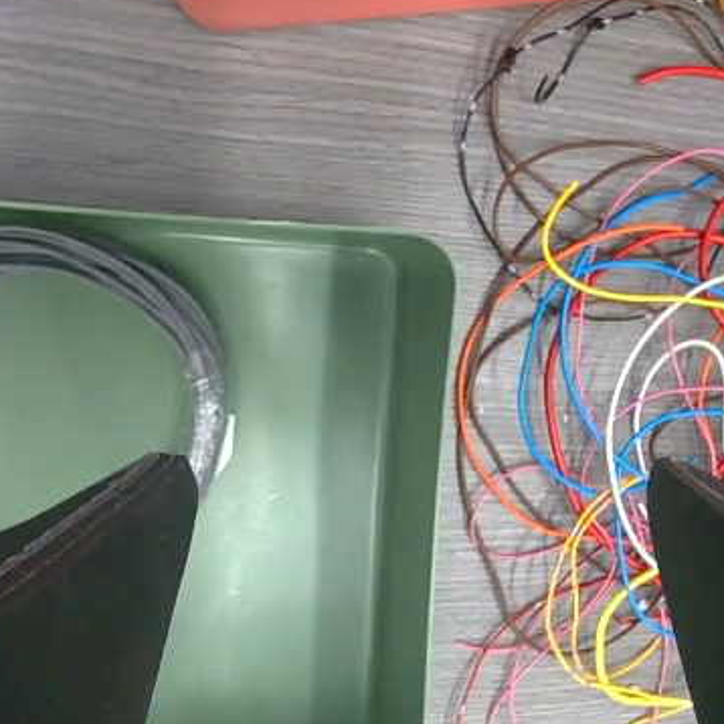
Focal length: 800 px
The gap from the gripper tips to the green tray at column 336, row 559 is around 15 cm.
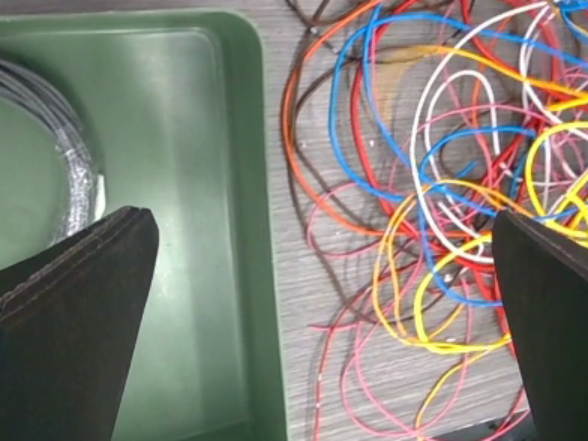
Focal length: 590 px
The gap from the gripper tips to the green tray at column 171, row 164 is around 12 cm.
